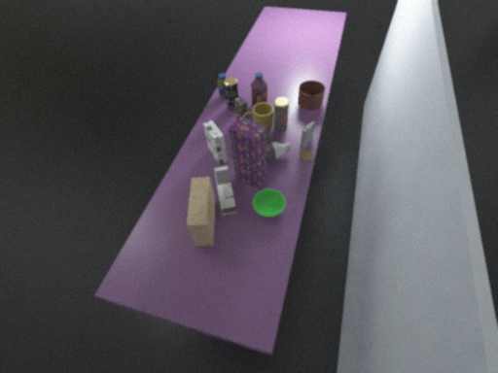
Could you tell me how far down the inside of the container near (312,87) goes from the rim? 69 mm
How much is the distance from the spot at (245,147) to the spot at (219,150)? 179 mm
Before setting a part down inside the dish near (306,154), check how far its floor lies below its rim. 7 mm
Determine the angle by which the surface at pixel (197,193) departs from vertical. 90°
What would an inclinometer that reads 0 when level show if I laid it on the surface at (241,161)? 90°
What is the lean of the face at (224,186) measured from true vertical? 90°
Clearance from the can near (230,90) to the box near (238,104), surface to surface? 45 mm
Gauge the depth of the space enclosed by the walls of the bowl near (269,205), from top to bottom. 21 mm
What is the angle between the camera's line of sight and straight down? 37°
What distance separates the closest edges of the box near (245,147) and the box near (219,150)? 71 mm
